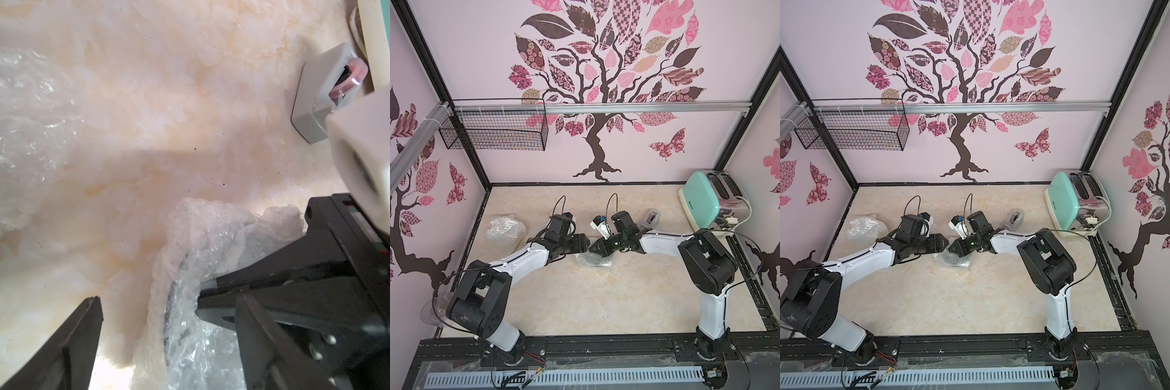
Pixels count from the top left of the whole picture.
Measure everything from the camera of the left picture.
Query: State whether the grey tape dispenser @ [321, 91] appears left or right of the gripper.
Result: Right
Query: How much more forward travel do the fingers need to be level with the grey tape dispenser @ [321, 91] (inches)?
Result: 8.8 in
